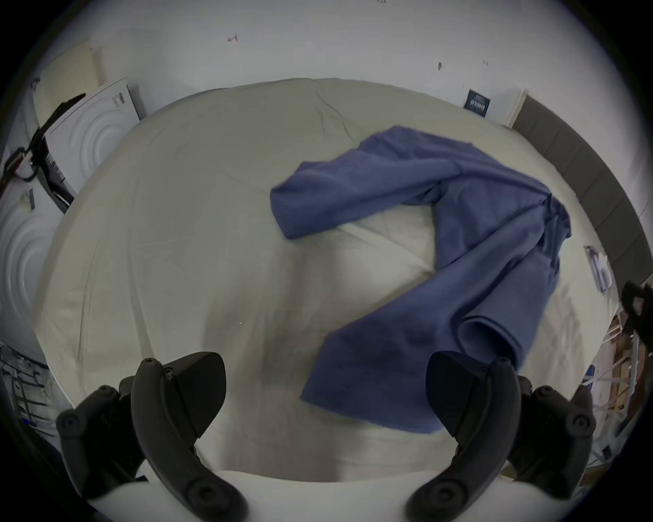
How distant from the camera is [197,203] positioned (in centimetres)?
17.8

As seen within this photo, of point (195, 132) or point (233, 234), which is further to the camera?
point (195, 132)

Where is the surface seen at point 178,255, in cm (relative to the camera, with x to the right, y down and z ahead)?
(-14.0, -0.6, 14.8)

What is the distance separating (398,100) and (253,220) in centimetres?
56.9

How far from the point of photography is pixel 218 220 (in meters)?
0.167

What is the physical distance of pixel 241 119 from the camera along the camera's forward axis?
0.291 m

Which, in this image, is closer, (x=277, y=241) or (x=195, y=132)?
(x=277, y=241)

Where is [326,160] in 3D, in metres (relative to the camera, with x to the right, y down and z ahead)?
(0.000, -0.120, 0.210)

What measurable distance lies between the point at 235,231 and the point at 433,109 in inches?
25.52

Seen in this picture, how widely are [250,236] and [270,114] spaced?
0.304 metres

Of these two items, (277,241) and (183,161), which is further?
(183,161)

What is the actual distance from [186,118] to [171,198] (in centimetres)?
42.6

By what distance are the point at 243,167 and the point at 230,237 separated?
109 millimetres

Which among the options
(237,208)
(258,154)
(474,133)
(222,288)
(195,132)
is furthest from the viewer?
(474,133)

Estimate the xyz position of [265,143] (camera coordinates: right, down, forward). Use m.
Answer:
(-0.087, -0.168, 0.234)

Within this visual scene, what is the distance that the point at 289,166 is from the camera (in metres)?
0.206

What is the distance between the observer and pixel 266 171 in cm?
20.2

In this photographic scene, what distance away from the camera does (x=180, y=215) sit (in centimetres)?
17.0

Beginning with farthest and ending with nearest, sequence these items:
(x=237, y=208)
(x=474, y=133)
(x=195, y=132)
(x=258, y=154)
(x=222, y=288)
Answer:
1. (x=474, y=133)
2. (x=195, y=132)
3. (x=258, y=154)
4. (x=237, y=208)
5. (x=222, y=288)

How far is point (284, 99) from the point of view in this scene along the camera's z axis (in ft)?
1.166

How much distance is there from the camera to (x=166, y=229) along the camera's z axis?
16.2 centimetres

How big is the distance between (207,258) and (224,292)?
0.123 ft

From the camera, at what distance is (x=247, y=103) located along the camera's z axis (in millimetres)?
351
